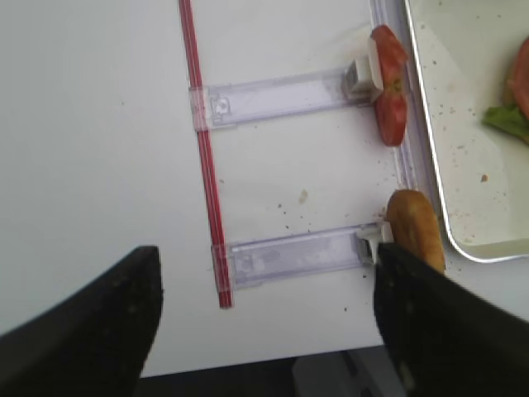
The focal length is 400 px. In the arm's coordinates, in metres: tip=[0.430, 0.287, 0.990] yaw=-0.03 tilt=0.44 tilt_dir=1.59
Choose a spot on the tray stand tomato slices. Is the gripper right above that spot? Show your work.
Tray stand tomato slices: at (391, 95)
Spot straight below the gripper: (270, 229)
Error right in the image ~ 0.090 m
Error up in the image ~ 0.101 m
Image right, in the arm's axes = (cos(yaw), sin(yaw)) = (cos(-0.03), sin(-0.03)) = (1.000, -0.030)
Image up, in the arm's axes = (-sin(yaw), cos(yaw)) = (0.030, 1.000)
Move = error right * image right + error up * image up = 0.090 * (1.000, -0.030) + 0.101 * (0.030, 1.000) = (0.093, 0.098) m
Target = tip + move = (0.430, 0.287) + (0.093, 0.098) = (0.523, 0.385) m
Distance to move = sqrt(0.093**2 + 0.098**2) = 0.135 m
Lined up (within 0.02 m)? 0.135 >= 0.02, so no
